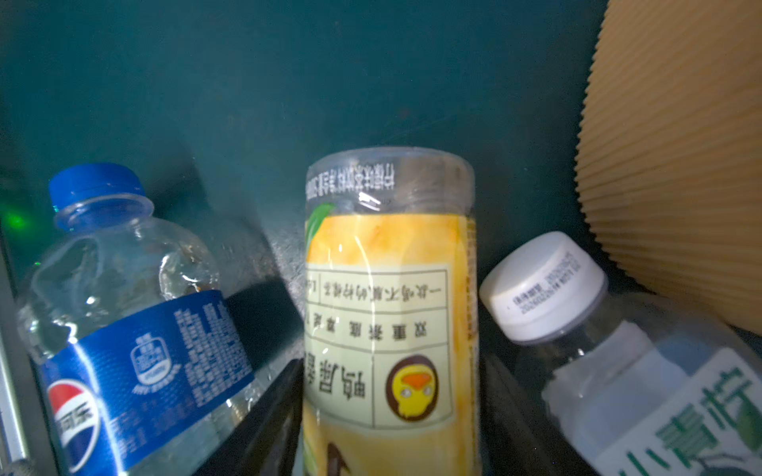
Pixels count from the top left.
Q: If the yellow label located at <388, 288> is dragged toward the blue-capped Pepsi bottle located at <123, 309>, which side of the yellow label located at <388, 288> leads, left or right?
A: Left
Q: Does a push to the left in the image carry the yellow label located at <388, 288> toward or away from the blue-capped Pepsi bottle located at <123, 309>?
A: Toward
